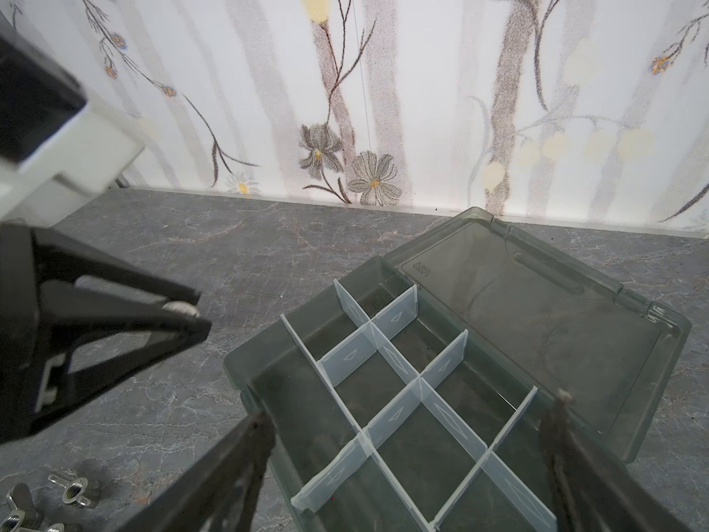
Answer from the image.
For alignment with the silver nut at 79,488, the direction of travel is left.
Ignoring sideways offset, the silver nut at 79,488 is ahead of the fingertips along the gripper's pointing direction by 9.0 cm.
